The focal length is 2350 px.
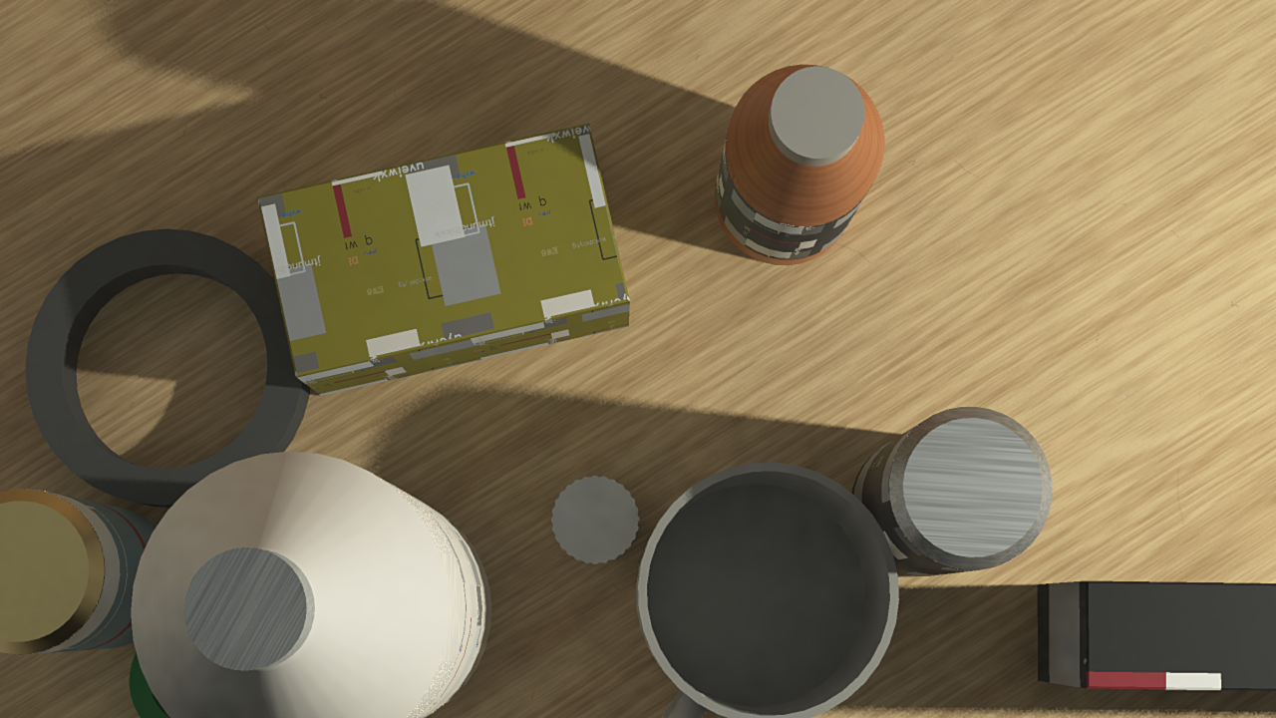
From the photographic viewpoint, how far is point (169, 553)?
63.5 centimetres

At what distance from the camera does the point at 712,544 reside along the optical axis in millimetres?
885

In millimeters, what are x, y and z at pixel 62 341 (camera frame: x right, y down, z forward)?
(-213, -6, 870)

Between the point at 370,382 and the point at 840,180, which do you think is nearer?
the point at 840,180

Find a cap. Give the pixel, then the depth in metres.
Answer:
(595,520), 0.873 metres

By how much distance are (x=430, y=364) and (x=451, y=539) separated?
0.135 metres

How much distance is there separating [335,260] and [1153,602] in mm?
305

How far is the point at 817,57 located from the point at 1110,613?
25.0 cm

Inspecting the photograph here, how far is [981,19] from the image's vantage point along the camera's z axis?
91.2 cm

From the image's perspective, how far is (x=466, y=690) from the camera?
88.2 centimetres

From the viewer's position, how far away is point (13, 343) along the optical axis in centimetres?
89.4

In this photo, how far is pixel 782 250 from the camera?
86.4 centimetres

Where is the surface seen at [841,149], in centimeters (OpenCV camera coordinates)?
(6.5, -6.7, 75.0)

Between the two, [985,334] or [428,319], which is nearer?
[428,319]

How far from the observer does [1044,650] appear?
871 millimetres

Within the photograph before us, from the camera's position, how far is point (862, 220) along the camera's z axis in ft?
2.961

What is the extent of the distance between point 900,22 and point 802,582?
0.721 feet
